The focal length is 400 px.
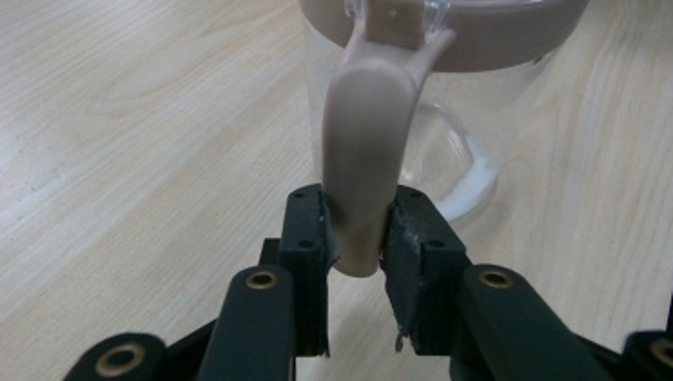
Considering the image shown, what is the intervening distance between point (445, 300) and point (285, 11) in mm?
235

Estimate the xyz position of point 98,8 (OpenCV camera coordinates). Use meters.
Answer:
(-0.164, -0.126, 0.264)

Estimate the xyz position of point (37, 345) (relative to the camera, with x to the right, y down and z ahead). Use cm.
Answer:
(-10.4, 5.4, 13.2)

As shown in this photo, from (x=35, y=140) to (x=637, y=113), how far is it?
0.986 feet

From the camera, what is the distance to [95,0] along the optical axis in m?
0.269

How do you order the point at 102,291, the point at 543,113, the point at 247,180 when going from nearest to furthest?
the point at 102,291, the point at 247,180, the point at 543,113

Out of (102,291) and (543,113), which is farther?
(543,113)

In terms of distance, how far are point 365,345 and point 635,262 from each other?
0.108 metres

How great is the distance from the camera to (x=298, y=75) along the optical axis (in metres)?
0.217

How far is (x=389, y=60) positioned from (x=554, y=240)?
0.401 feet

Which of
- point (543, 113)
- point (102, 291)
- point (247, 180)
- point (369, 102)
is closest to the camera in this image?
point (369, 102)

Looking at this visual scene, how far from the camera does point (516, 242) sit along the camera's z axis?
157 millimetres

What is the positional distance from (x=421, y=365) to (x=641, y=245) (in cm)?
10.1

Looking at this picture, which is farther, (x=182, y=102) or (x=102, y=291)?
(x=182, y=102)

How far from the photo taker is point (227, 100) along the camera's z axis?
8.12 inches

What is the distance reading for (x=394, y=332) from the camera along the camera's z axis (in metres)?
0.136

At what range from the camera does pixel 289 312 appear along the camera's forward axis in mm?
62

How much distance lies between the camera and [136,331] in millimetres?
135

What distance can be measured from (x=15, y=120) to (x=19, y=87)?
2.8cm

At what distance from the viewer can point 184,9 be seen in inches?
10.27

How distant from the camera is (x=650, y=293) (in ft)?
0.475

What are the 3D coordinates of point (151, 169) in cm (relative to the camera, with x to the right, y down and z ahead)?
(-8.5, -1.0, 17.8)

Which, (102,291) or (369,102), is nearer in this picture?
(369,102)
